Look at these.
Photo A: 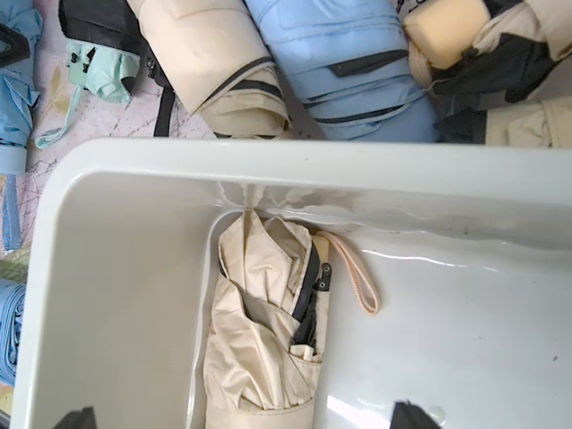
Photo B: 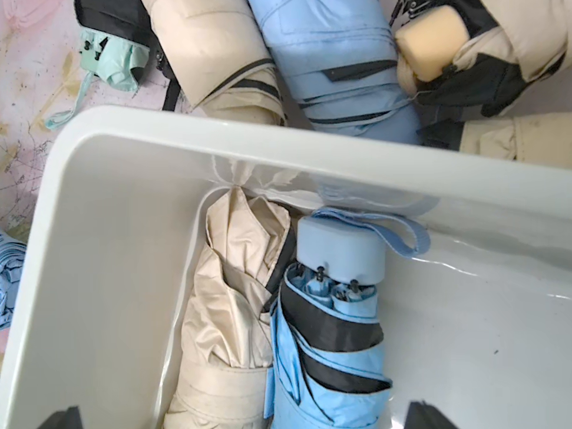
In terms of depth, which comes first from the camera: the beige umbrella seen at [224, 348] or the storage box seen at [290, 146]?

The storage box

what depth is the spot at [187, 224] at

Roughly 24.2 cm

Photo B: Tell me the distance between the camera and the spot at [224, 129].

Roughly 13.2 cm

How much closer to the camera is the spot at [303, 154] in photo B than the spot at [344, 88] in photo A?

8.1 cm

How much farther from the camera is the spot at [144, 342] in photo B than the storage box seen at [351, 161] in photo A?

12.1 cm

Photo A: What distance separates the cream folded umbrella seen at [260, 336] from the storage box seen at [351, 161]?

Roughly 12.4 cm

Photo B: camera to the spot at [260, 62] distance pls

Roughly 22.3 cm

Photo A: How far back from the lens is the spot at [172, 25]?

Roughly 19.4 cm

